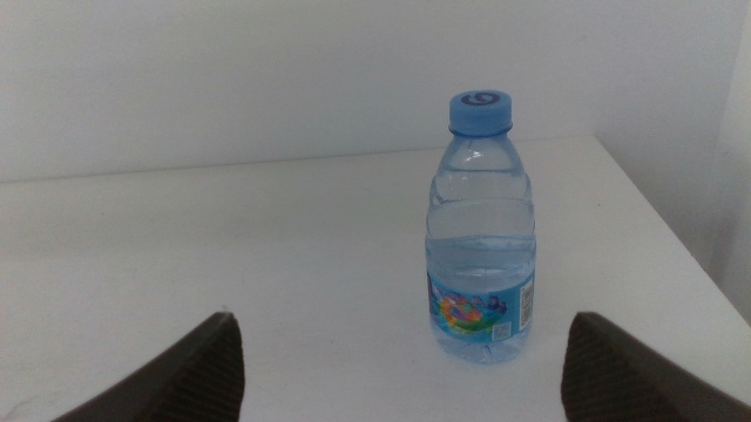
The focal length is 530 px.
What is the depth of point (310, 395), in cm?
32.7
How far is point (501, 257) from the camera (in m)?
0.288
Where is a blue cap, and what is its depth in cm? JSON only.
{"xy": [478, 107], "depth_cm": 25.3}
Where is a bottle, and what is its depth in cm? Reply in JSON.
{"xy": [481, 242], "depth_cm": 28.6}
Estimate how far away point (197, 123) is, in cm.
63.2
